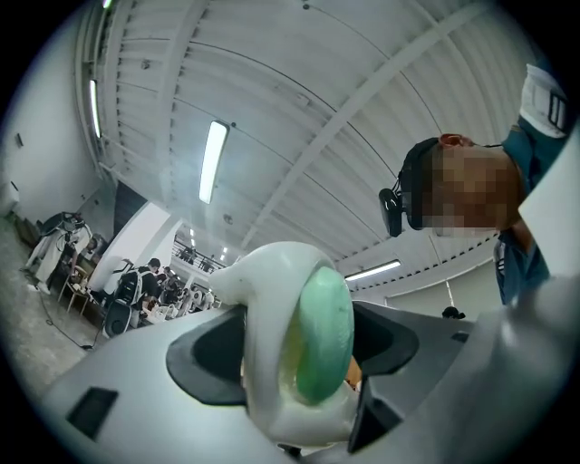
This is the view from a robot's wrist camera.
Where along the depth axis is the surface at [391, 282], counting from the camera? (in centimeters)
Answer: Around 313.4 centimeters
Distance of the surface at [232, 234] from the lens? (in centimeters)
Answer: Around 279.0 centimeters
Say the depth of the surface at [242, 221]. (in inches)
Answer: Around 96.1 inches
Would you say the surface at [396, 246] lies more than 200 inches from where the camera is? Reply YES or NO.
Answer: NO
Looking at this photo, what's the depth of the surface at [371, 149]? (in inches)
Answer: Around 44.3 inches
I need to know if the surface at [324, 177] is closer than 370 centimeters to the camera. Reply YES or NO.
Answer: YES
